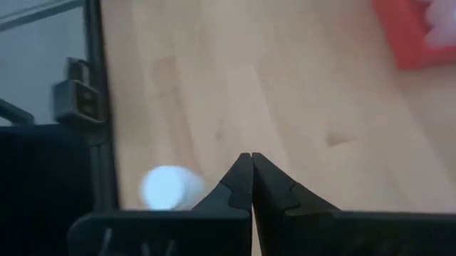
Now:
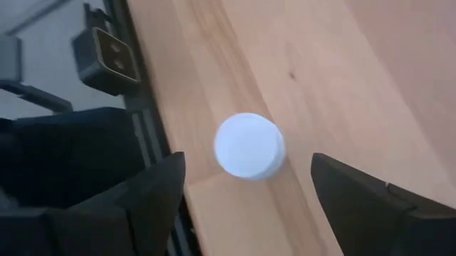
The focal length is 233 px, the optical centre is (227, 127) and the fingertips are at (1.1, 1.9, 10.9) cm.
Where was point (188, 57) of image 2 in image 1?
[146, 108]
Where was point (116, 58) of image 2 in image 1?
[87, 104]
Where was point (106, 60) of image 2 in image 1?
[78, 105]
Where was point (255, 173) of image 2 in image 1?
[166, 208]
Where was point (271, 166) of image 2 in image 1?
[179, 200]
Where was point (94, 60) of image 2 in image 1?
[68, 105]
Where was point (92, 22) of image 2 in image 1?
[72, 74]
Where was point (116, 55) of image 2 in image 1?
[87, 101]
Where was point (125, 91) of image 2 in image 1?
[89, 128]
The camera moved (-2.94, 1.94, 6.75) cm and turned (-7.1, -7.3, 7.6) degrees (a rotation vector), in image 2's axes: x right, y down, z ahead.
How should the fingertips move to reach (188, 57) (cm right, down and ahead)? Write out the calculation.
Match in image 1: (146, 108)
Lens distortion: small
Without the rotation = (146, 108) rotated by (7.1, 7.3, -7.6) degrees = (173, 89)
Shift in y = 89 - 57 = 32 px
Pixels from centre = 89 - 127 = -38 px
Depth = (focal length · move down - pixels from centre · move ahead) / shift = (233 · 1.94 - (-38) · 6.75) / 32 = (452.02 - (-256.5)) / 32 = 708.52 / 32 = 22.1 cm
Right of the camera = (x - centre x) · depth / focal length = (188 - 227) · 22.1 / 233 = -3.7 cm
Down from the camera = (y - centre y) · depth / focal length = (57 - 127) · 22.1 / 233 = -6.6 cm
From the fingertips = (right, down, depth) - fingertips = (-3.7, -6.6, 22.1) - (1.1, 1.9, 10.9) = (-4.8, -8.5, 11.2) cm
Between the fingers? no
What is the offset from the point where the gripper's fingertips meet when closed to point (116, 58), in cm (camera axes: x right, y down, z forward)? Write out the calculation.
Match in image 1: (87, 104)
Lens distortion: small
Without the rotation = (87, 104) rotated by (7.1, 7.3, -7.6) degrees = (119, 93)
Shift in y = 93 - 58 = 35 px
Pixels from centre = 93 - 127 = -34 px
Depth = (focal length · move down - pixels from centre · move ahead) / shift = (233 · 1.94 - (-34) · 6.75) / 35 = (452.02 - (-229.5)) / 35 = 681.52 / 35 = 19.5 cm
Right of the camera = (x - centre x) · depth / focal length = (116 - 227) · 19.5 / 233 = -9.3 cm
Down from the camera = (y - centre y) · depth / focal length = (58 - 127) · 19.5 / 233 = -5.8 cm
From the fingertips = (right, down, depth) - fingertips = (-9.3, -5.8, 19.5) - (1.1, 1.9, 10.9) = (-10.4, -7.7, 8.6) cm
Between the fingers? no
